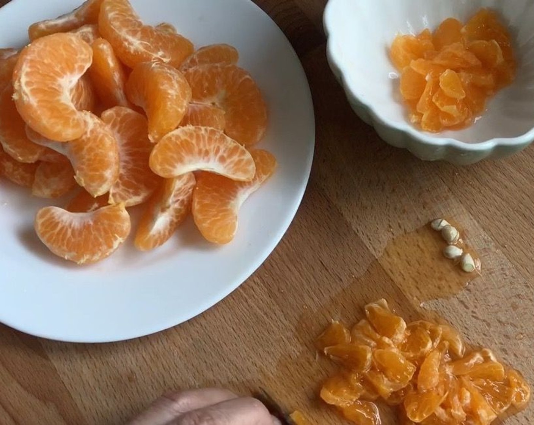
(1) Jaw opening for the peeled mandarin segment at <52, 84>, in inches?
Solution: 1.0 inches
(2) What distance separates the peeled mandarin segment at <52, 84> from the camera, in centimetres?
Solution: 43.3 centimetres
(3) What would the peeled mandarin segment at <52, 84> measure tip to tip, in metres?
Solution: 0.044 metres
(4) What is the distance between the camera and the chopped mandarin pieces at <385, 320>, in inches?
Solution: 18.0 inches
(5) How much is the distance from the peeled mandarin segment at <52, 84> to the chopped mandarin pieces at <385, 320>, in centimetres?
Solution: 17.9 centimetres
